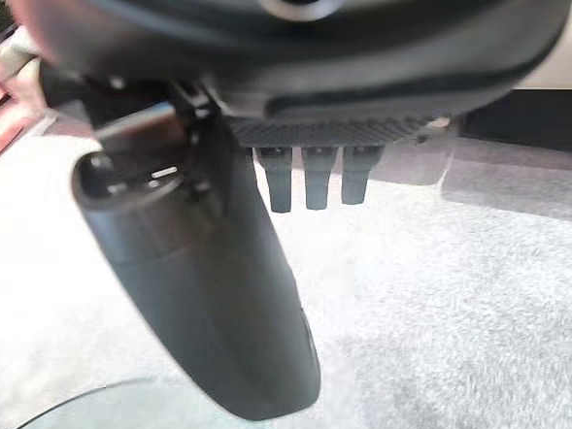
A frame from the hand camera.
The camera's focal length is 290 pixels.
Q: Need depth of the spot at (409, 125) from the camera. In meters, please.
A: Around 0.07 meters
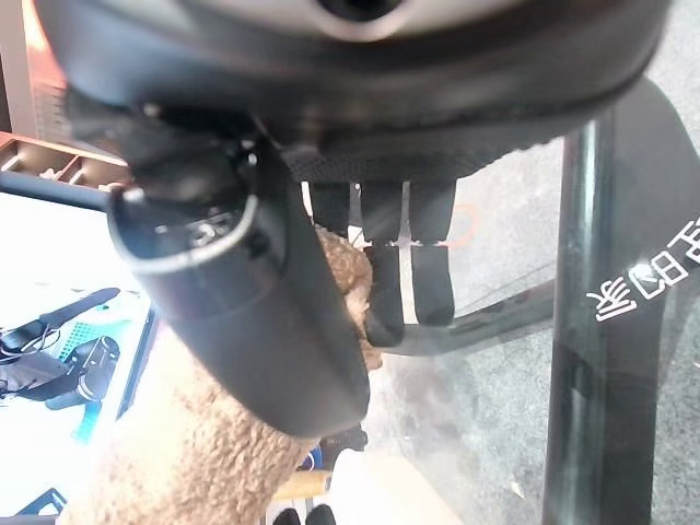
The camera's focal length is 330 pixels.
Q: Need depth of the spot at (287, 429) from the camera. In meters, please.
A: Around 0.08 meters
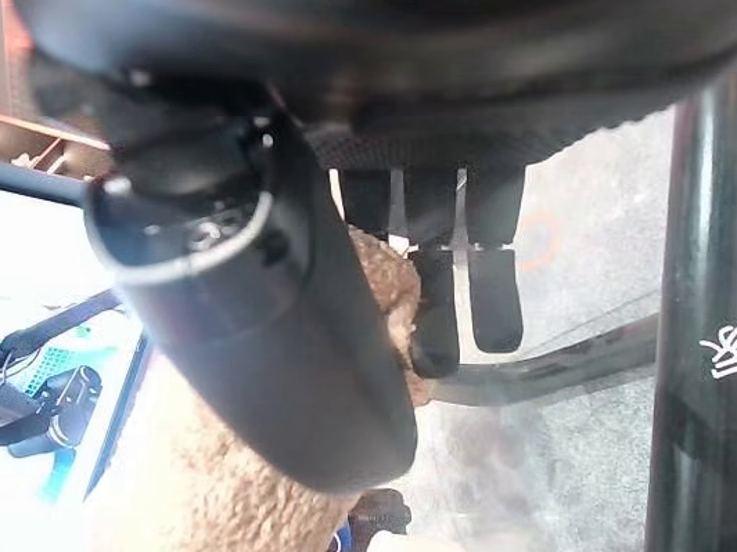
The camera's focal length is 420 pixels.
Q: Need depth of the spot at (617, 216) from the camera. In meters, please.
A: Around 0.69 meters
